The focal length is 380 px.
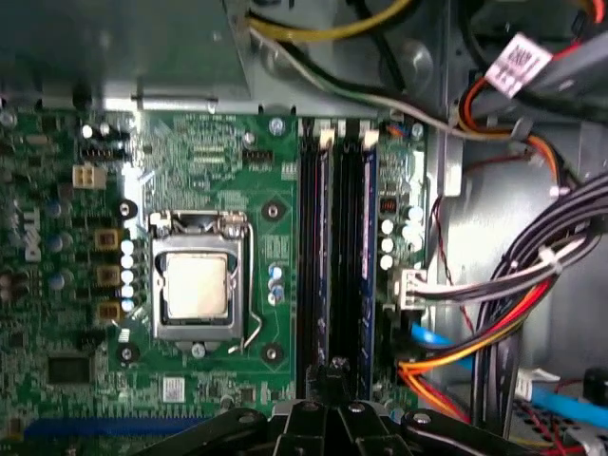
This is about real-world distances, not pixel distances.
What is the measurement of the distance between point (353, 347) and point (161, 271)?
0.346 feet

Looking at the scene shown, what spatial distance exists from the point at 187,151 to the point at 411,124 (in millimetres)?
116

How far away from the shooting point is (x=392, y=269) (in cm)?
19.1

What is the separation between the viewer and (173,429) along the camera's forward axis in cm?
19.5

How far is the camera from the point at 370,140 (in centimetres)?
17.5

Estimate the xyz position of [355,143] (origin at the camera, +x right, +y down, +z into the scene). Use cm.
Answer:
(2.6, -4.4, 18.5)

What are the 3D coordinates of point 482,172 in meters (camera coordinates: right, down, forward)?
(0.103, -0.035, 0.216)

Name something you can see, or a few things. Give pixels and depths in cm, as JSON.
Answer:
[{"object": "green board", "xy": [219, 161], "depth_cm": 19.3}, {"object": "near-identical stick", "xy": [370, 247], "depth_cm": 18.0}, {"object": "processor socket", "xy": [195, 286], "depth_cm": 19.0}]

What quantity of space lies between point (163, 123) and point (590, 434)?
24.7cm

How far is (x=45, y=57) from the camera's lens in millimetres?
146

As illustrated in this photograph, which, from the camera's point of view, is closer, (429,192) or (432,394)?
(432,394)

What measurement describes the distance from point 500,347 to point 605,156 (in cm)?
9.2

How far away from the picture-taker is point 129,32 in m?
0.124

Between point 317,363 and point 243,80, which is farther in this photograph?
point 317,363

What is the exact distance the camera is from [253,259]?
19.6cm

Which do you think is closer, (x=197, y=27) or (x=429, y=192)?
(x=197, y=27)

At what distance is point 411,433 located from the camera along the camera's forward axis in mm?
94

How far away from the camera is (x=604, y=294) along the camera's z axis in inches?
9.03
